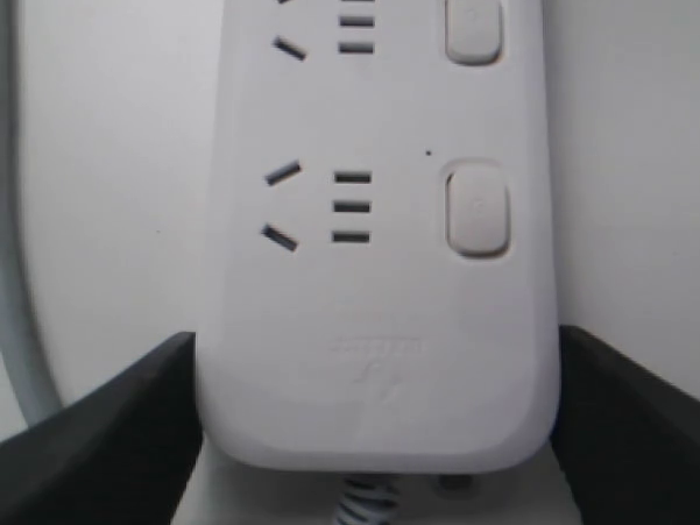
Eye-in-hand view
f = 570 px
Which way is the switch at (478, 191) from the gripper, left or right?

right

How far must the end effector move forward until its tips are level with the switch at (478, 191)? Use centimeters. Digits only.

0.9

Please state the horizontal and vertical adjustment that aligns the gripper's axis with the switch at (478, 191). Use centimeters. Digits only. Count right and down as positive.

2.0, -4.1

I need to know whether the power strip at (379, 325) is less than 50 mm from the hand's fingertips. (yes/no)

Yes

